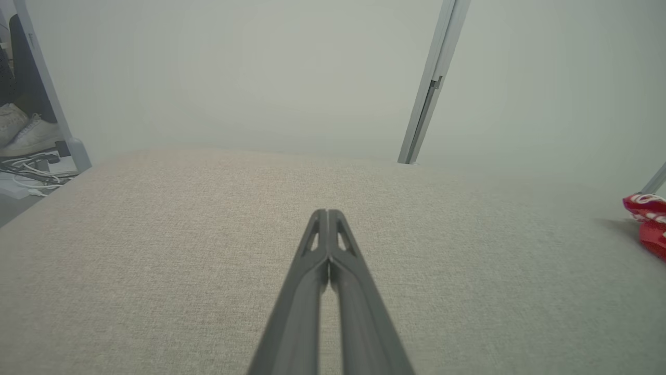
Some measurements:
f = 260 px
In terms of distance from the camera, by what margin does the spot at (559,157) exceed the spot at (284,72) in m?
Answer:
Around 0.194 metres.
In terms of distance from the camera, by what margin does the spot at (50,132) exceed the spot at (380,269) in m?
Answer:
Around 0.702 metres.
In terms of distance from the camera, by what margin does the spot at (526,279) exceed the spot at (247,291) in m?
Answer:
Around 0.051 metres.
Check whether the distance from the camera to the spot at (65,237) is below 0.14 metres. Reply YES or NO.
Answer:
NO.
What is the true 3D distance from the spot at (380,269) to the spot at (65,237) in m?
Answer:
Around 0.325 metres.
